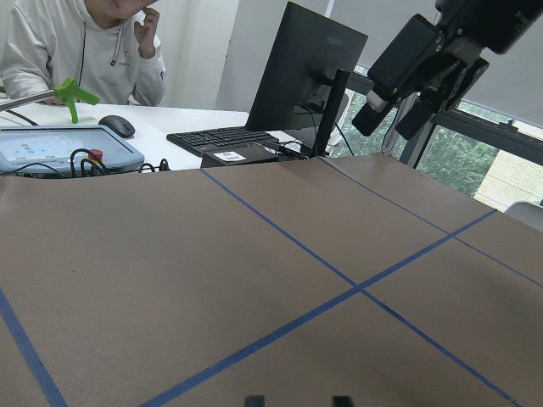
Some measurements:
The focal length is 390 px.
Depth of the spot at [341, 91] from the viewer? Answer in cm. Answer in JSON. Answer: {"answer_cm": 114.4}
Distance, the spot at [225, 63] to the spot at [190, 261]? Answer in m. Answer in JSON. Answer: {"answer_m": 1.993}
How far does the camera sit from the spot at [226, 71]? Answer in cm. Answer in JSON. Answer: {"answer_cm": 229.4}
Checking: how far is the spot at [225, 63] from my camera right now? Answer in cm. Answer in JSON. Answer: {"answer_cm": 228.3}
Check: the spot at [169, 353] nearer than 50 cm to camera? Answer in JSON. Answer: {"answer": true}
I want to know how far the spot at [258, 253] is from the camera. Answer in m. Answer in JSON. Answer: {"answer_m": 0.576}
